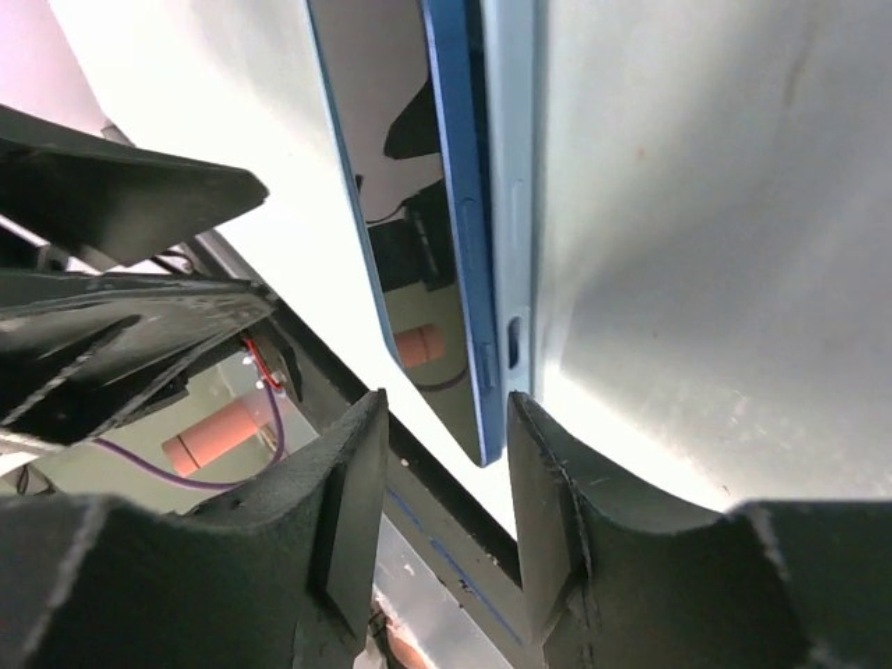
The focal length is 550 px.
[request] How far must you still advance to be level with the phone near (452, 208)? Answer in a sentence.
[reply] Looking down the gripper's axis, the fingertips are behind the phone near (452, 208) by 2.3 cm.
